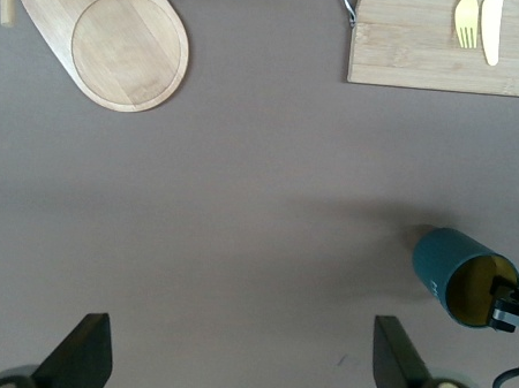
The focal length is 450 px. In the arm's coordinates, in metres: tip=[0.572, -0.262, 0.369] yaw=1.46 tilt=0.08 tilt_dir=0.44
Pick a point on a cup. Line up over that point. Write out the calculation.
Cup: at (457, 267)
Spot straight below the gripper: (247, 174)
Error right in the image ≈ 0.214 m
Error up in the image ≈ -0.088 m
Image right, in the arm's axes = (cos(yaw), sin(yaw)) = (cos(1.46), sin(1.46)) = (0.111, 0.994)
Image up, in the arm's axes = (-sin(yaw), cos(yaw)) = (-0.994, 0.111)
Move = error right × image right + error up × image up = 0.214 × (0.111, 0.994) + (-0.088) × (-0.994, 0.111) = (0.111, 0.203) m
Goal = tip + move = (0.572, -0.262) + (0.111, 0.203) = (0.683, -0.059) m
Distance to move = √(0.111² + 0.203²) = 0.231 m
Lined up before moving (within 0.02 m)? 0.231 ≥ 0.02, so no
